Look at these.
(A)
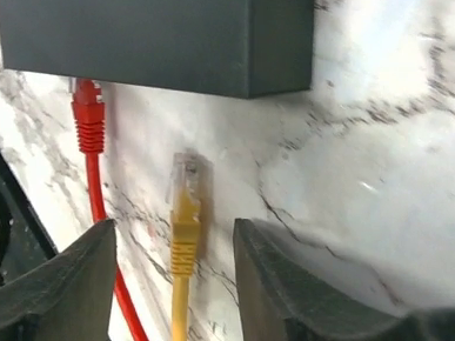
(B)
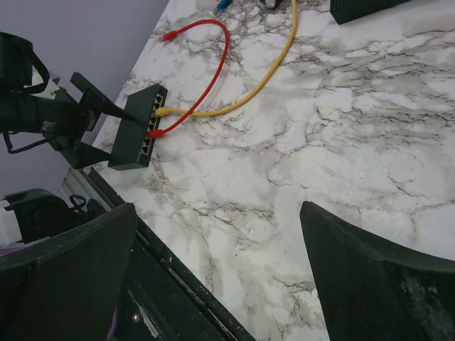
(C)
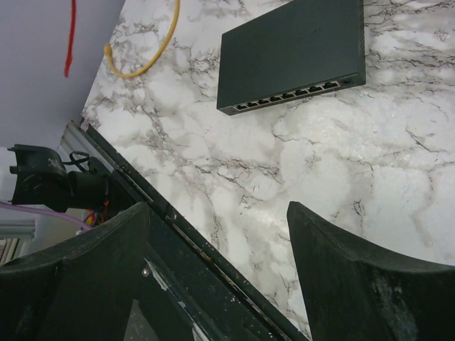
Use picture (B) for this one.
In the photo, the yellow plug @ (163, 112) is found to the left of the gripper.
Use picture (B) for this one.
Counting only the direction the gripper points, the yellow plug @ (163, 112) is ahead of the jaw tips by 315 millimetres.
